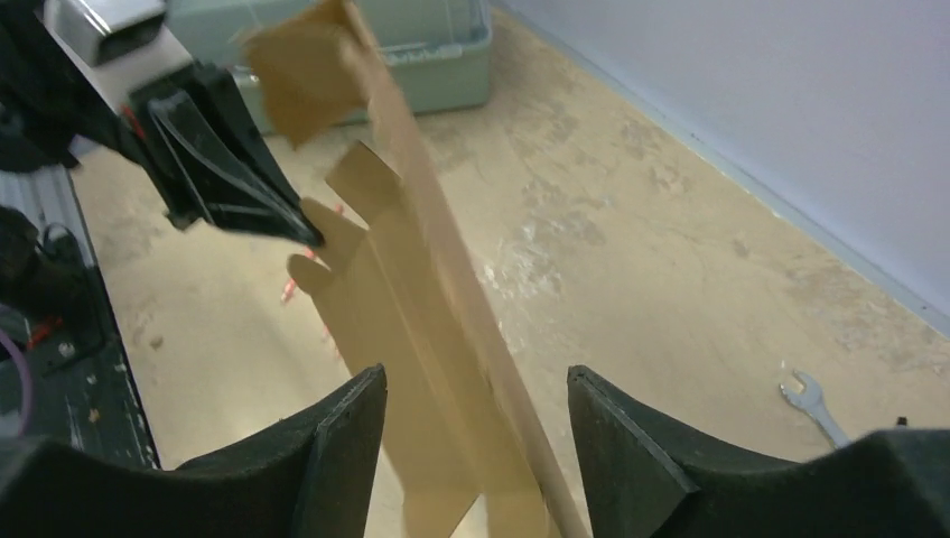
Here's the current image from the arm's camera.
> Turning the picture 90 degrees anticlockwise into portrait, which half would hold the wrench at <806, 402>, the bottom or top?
Top.
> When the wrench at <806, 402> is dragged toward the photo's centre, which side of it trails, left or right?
Right.
